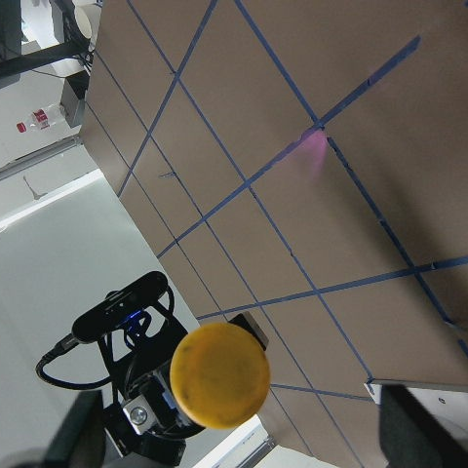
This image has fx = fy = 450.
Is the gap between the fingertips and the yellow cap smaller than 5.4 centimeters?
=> Yes.
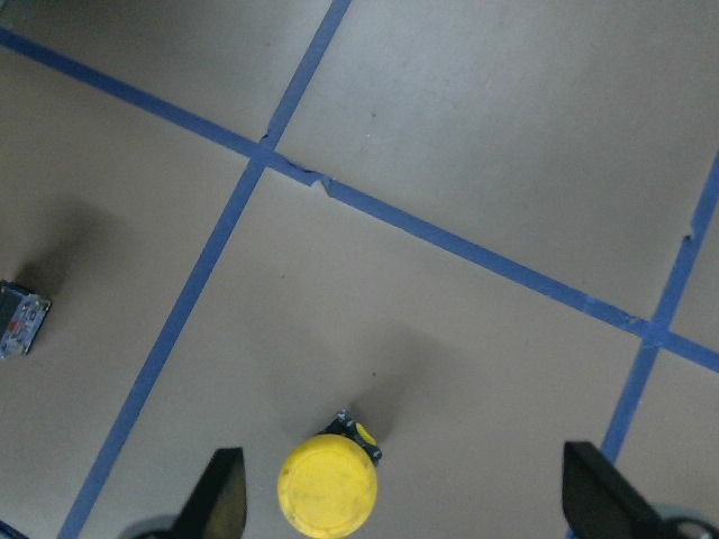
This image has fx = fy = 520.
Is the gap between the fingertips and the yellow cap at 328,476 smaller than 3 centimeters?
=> No.
